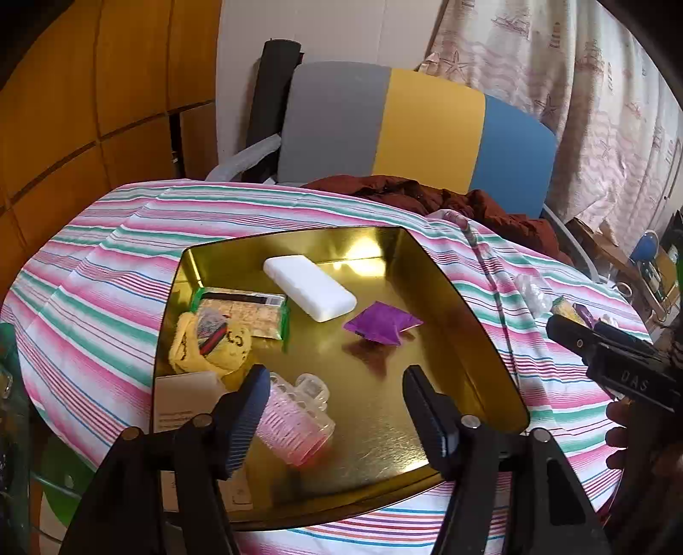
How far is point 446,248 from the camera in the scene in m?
0.395

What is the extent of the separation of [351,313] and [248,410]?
20.5cm

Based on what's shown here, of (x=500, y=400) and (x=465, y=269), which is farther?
(x=465, y=269)

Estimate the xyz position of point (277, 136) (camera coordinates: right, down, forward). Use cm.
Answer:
(-23.1, -64.5, 88.8)

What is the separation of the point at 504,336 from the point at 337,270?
0.230 meters

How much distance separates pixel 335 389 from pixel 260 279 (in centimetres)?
16.0

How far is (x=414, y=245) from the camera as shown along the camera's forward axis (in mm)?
299

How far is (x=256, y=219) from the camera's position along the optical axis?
1.316 ft

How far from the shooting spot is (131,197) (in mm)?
462

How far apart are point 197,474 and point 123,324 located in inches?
11.17

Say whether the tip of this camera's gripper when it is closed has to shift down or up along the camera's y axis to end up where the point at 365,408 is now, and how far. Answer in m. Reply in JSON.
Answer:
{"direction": "down", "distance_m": 0.060}

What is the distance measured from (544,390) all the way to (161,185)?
835 millimetres

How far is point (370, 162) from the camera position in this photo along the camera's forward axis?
0.879 m

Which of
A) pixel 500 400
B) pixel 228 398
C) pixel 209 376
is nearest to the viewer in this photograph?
pixel 228 398

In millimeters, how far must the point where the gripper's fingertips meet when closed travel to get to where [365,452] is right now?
105

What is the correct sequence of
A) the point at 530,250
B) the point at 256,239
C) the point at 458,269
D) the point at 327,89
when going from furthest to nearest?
the point at 327,89
the point at 530,250
the point at 458,269
the point at 256,239

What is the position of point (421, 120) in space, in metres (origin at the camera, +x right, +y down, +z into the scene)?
(0.312, -0.643, 0.754)

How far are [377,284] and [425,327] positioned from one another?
8.0 cm

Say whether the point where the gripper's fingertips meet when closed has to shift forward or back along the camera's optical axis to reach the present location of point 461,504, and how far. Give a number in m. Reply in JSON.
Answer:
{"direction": "back", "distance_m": 0.089}

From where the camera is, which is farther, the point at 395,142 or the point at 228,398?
the point at 395,142

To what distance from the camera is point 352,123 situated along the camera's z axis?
0.809 metres

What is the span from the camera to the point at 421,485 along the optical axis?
0.142m

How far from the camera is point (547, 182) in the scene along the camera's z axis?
0.754m

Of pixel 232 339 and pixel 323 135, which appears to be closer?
pixel 232 339

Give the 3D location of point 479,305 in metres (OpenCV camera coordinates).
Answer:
(0.190, 0.009, 0.310)

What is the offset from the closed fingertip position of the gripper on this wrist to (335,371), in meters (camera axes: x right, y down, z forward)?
(0.000, 0.032, 0.104)

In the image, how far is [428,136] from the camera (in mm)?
781
